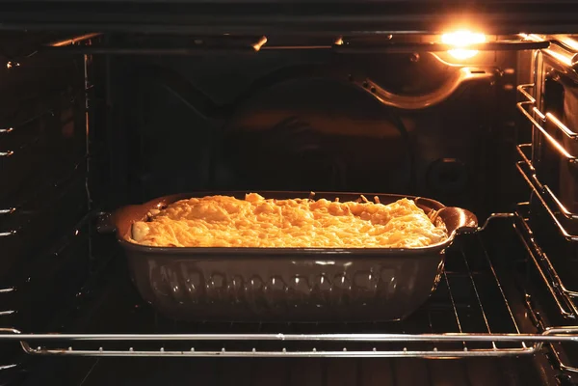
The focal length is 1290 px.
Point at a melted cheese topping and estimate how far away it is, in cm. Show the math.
Position in the image: (286, 225)
Edges: (133, 225), (442, 225)
Apparent span = 442 - 133 = 309 px
Physical span ≈ 29.0 cm
Depth = focal length × physical span / apparent span = 1290 × 29.0 / 309 = 121.1 cm
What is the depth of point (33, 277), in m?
1.173
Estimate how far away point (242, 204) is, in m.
1.253
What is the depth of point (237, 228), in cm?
121.6
